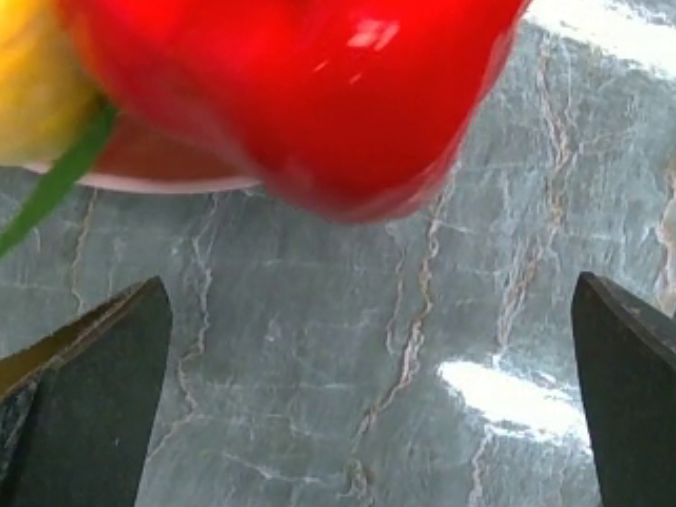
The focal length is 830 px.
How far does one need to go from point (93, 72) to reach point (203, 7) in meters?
0.03

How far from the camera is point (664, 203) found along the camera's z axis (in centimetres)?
22.0

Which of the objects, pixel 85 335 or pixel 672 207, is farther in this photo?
pixel 672 207

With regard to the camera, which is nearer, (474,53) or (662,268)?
(474,53)

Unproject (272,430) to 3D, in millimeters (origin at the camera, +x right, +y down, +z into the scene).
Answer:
(-18, 48, 230)

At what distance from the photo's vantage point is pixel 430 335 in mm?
226

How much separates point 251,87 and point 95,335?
4.0cm

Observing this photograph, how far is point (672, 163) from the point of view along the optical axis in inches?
8.59

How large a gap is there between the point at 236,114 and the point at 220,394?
131mm

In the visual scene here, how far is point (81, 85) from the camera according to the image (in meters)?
0.15

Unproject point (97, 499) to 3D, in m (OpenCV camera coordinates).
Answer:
(-0.032, 0.033, 0.115)

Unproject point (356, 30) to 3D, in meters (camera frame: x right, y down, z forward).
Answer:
(0.002, -0.028, 0.104)

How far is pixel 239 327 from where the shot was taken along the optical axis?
0.745 feet

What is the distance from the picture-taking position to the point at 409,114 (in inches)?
4.43

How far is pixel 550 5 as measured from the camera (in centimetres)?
21.4

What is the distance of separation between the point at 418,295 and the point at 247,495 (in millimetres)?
72

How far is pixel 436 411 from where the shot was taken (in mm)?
228

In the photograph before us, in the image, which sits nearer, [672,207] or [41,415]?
[41,415]

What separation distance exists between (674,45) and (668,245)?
0.05 metres

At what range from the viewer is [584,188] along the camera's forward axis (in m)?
0.22

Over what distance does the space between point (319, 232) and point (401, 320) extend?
0.03m
